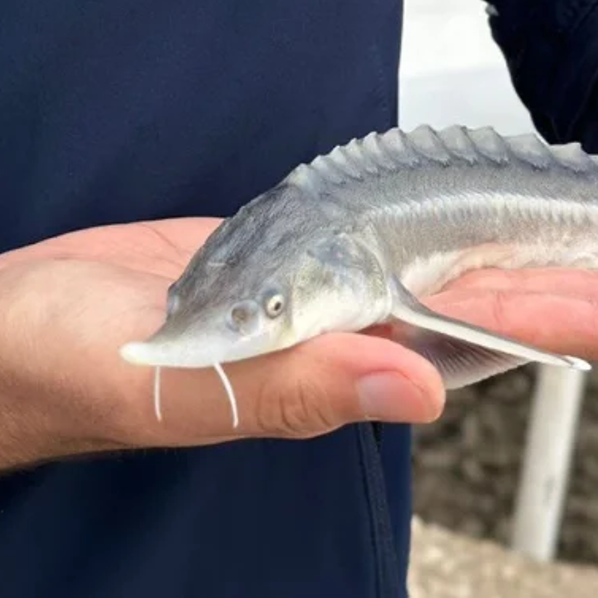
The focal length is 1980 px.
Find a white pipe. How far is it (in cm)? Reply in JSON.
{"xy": [548, 460], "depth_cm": 95.8}
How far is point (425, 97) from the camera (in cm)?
89.7
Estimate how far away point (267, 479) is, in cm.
54.0
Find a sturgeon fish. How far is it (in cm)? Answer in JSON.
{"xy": [502, 219], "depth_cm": 55.8}
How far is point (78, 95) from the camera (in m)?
0.488
